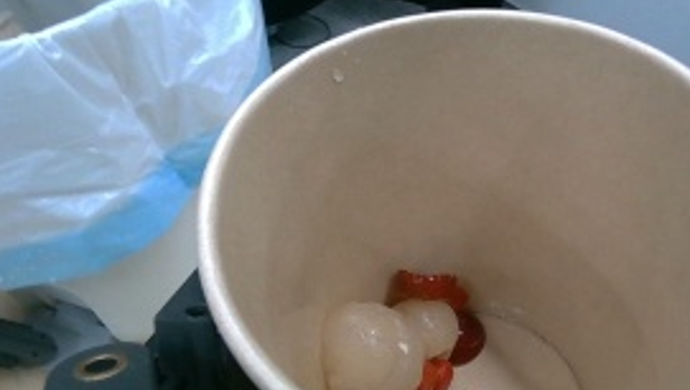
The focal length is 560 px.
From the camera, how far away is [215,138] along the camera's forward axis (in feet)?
1.033

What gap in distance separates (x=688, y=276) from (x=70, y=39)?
251 mm

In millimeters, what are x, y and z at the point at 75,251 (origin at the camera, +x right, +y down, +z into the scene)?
(-131, 28, 288)

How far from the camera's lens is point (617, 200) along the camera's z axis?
100 millimetres

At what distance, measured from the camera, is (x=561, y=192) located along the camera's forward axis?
11.7 cm

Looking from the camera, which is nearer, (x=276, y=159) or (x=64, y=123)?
(x=276, y=159)

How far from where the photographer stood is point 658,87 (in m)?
0.082

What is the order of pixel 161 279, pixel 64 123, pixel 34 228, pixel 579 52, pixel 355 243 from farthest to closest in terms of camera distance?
pixel 161 279
pixel 34 228
pixel 64 123
pixel 355 243
pixel 579 52

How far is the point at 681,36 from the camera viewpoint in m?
1.337

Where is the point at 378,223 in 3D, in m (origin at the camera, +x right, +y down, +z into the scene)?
(0.008, 0.007, 0.135)

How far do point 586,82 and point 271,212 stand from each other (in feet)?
0.189

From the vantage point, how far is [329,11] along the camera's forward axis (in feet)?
5.952

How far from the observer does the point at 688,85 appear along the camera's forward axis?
0.077 meters

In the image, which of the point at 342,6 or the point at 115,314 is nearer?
the point at 115,314

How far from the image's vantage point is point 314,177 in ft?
0.340

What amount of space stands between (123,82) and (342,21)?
157.9cm

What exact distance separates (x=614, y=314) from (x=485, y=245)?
4.3cm

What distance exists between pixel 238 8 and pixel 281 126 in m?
0.253

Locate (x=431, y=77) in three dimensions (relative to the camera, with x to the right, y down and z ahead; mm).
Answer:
(17, -22, 105)

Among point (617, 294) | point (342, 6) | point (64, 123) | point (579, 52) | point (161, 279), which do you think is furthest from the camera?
point (342, 6)

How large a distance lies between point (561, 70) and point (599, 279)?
0.051 meters

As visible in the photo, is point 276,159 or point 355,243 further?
point 355,243

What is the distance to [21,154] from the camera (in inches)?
10.18
